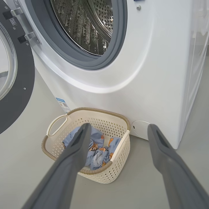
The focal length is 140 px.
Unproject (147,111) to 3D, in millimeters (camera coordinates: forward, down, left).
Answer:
(394, 19, -122)

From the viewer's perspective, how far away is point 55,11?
46.5cm

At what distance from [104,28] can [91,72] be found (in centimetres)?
23.4

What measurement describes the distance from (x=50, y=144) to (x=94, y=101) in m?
0.213

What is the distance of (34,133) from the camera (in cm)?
73.0

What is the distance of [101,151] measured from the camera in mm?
464

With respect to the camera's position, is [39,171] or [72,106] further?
[72,106]

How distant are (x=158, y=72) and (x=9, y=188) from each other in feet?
2.069

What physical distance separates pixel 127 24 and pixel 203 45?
0.274 m

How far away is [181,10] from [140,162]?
424 millimetres

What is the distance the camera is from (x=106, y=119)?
0.530 meters

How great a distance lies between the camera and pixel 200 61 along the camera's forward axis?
417 millimetres

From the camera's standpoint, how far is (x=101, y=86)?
46.5 centimetres

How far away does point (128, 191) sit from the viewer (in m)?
0.407

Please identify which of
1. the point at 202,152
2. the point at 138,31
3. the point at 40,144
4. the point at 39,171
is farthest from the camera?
the point at 40,144

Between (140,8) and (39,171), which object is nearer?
(140,8)

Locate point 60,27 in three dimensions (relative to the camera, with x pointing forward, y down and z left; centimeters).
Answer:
(48.4, -25.9, 14.9)

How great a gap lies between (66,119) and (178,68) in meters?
0.436

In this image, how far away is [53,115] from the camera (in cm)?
81.1

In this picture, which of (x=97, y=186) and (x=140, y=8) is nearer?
(x=140, y=8)

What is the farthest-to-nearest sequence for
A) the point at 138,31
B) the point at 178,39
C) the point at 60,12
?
the point at 60,12 > the point at 138,31 > the point at 178,39

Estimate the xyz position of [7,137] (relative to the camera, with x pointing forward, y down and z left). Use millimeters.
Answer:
(761, 173, 500)

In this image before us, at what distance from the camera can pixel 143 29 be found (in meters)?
0.272
